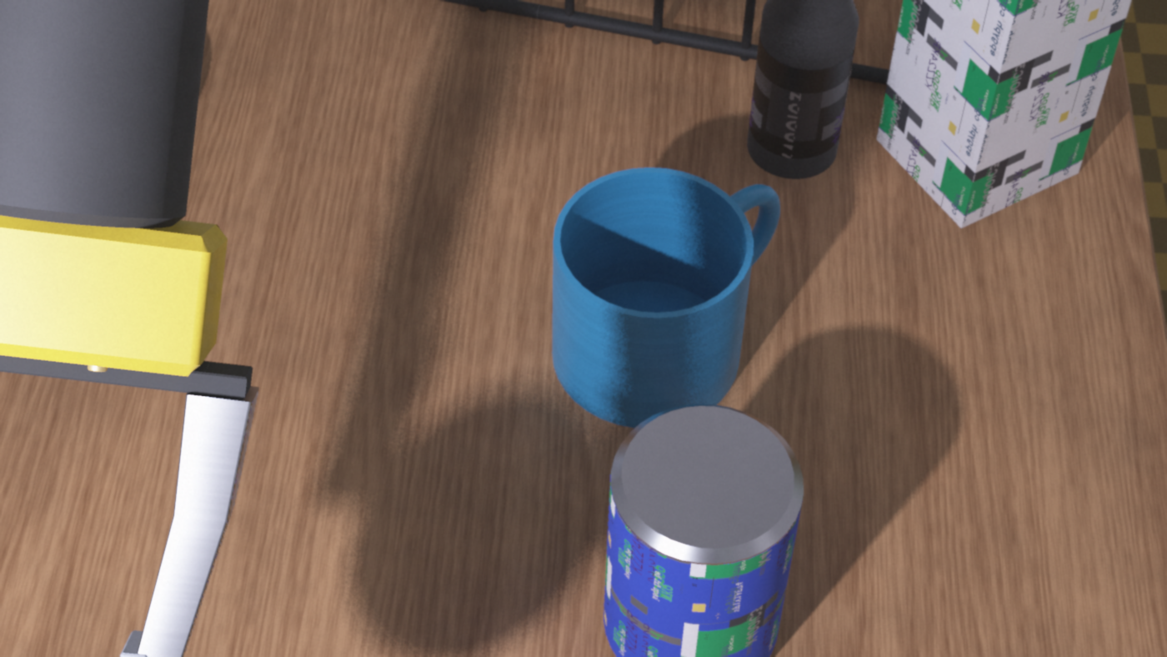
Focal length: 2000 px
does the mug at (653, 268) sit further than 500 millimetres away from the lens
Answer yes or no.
Yes.
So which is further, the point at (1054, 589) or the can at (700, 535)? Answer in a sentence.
Of the point at (1054, 589) and the can at (700, 535), the one with the larger depth is the point at (1054, 589).
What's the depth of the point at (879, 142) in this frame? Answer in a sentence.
Relative to the camera, the point at (879, 142) sits at a depth of 1031 millimetres.
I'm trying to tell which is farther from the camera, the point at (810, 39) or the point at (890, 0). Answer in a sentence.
Comparing the point at (890, 0) and the point at (810, 39), the more distant object is the point at (890, 0).
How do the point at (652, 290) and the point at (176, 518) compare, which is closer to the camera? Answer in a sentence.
Checking the point at (652, 290) against the point at (176, 518), the one with less depth is the point at (176, 518).
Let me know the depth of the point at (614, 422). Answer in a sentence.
From the lens, the point at (614, 422) is about 914 millimetres away.
